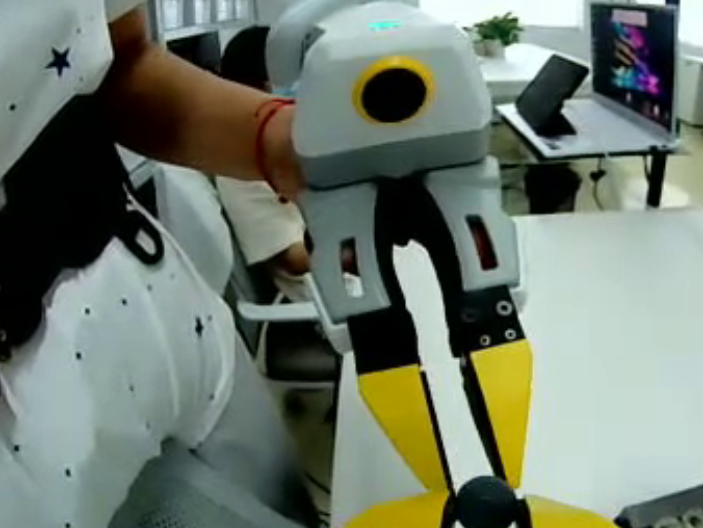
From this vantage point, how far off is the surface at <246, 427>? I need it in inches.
12.3 inches
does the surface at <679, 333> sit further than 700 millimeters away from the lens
No
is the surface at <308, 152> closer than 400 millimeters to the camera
Yes
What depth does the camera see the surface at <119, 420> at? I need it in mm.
178 millimeters
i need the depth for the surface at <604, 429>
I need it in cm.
31.6 centimeters
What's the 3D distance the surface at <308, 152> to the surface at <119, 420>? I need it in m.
0.147 meters
